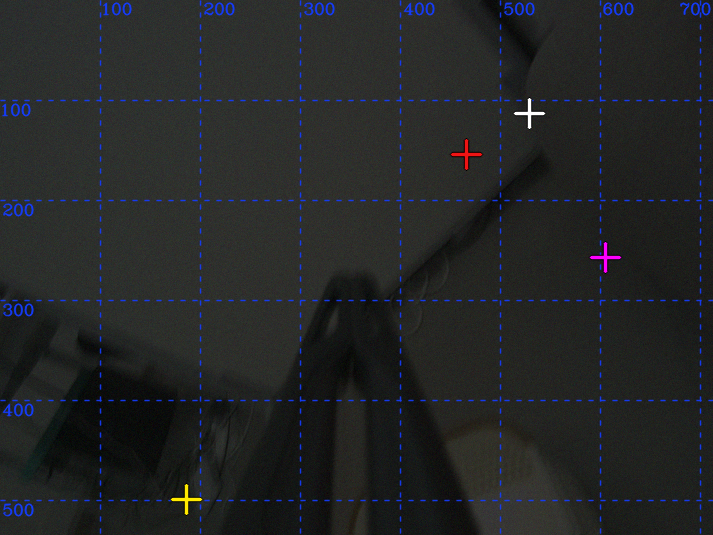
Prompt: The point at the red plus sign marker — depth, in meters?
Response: approx. 0.727 meters

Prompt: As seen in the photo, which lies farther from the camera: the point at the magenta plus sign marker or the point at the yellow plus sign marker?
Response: the point at the yellow plus sign marker

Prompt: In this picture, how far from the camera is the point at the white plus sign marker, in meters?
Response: approx. 0.439 meters

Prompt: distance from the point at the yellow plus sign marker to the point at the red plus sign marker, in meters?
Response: approx. 1.460 meters

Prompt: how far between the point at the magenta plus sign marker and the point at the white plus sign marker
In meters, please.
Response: approx. 0.290 meters

